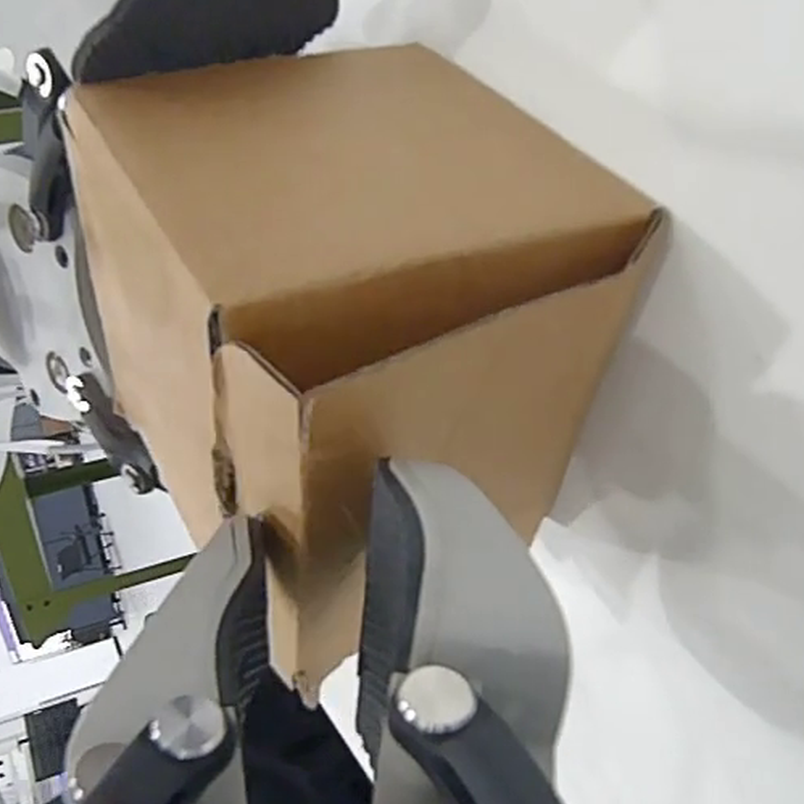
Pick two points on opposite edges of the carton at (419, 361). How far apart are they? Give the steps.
Real span ≈ 11.7 cm
Edge pixels: (232, 65), (528, 535)
Apparent span = √((528 − 232)² + (535 − 65)²) = 555 px
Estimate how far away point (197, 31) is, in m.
0.14
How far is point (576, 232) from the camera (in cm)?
12.4
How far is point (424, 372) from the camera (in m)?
0.11
